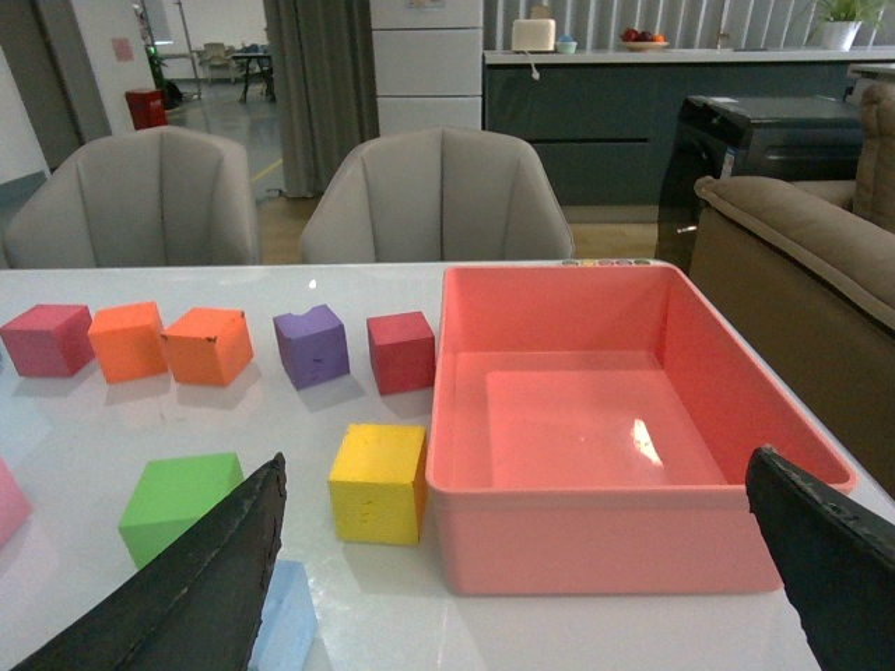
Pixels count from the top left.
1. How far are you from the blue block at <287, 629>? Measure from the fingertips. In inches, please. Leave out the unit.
10.4
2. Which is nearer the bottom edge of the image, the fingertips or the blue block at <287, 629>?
the blue block at <287, 629>
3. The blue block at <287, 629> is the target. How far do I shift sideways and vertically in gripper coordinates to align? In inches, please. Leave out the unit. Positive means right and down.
(-3.8, 8.7)
